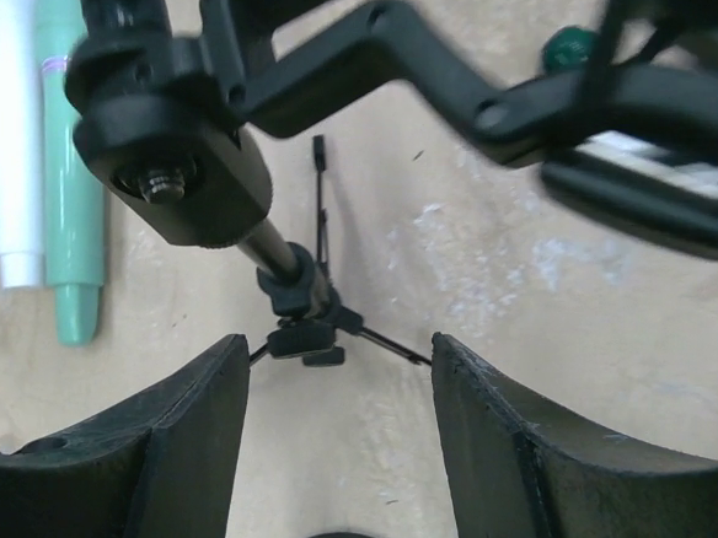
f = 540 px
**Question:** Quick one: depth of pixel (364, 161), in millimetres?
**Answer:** 343 mm

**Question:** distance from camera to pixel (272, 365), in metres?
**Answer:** 0.320 m

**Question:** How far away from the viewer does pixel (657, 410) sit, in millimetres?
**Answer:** 307 mm

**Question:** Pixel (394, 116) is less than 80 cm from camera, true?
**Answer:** yes

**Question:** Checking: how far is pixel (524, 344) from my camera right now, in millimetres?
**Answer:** 317 mm

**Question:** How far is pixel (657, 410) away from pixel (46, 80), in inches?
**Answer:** 16.5 in

